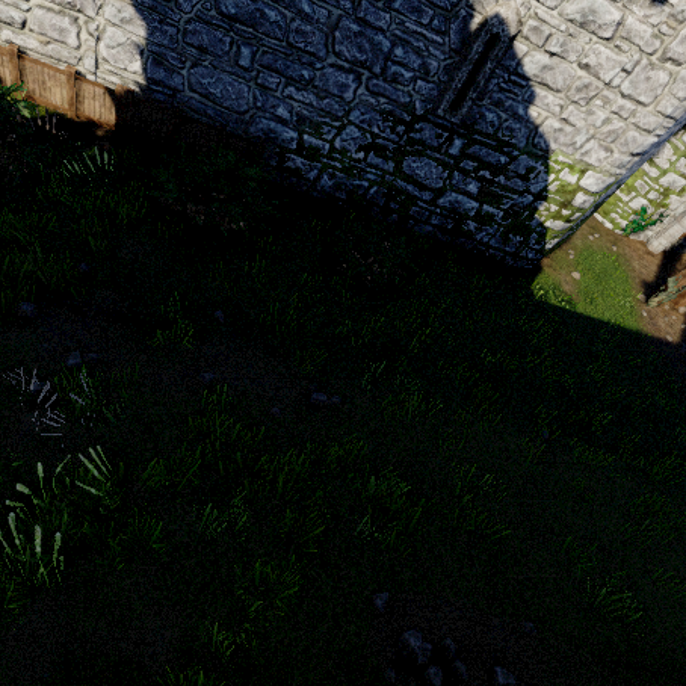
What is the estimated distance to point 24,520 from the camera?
18.9 ft

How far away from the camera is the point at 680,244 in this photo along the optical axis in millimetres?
17993

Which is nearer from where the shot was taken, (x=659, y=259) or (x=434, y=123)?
(x=434, y=123)

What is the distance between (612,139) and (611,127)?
1.14ft

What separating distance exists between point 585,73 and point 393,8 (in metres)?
4.25

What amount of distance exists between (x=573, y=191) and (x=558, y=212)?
0.73m

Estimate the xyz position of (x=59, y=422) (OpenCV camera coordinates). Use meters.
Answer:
(-3.75, 1.04, 6.96)

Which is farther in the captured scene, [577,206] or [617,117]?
[577,206]

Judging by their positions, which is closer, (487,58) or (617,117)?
(487,58)

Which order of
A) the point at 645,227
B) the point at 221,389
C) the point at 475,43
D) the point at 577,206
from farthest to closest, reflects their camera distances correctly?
1. the point at 645,227
2. the point at 577,206
3. the point at 475,43
4. the point at 221,389

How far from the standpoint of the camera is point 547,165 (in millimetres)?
11363

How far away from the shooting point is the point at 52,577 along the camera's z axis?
571cm

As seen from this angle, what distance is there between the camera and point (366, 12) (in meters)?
8.98

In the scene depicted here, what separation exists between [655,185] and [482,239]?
8.26 m

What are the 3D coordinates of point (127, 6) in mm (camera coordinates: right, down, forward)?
(-4020, -6388, 9299)

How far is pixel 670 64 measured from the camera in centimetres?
920

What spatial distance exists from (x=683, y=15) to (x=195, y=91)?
10.0 m

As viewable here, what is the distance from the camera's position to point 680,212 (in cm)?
1701

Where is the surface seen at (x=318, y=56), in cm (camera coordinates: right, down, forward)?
(-47, -589, 973)

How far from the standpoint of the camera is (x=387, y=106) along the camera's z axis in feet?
34.3

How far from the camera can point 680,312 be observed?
16.4 meters

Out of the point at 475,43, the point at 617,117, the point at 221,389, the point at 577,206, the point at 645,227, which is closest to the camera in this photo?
the point at 221,389

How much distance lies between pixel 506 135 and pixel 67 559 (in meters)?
11.2
